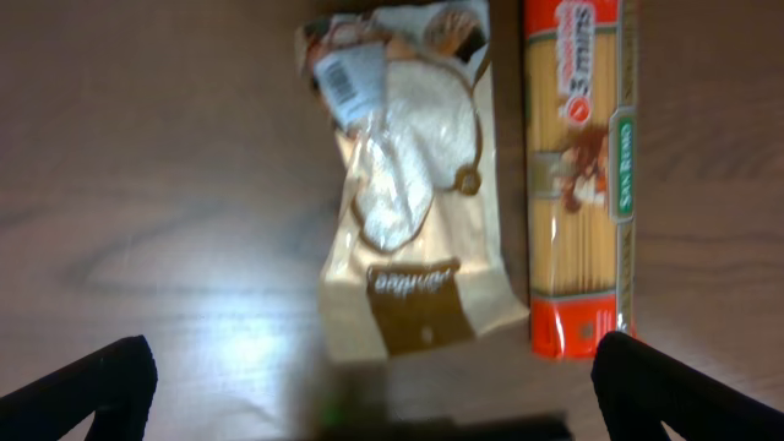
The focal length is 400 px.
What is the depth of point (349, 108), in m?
0.228
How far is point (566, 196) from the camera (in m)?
0.271
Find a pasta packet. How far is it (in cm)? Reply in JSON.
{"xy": [581, 31], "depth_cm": 24.6}
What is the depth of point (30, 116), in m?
0.238
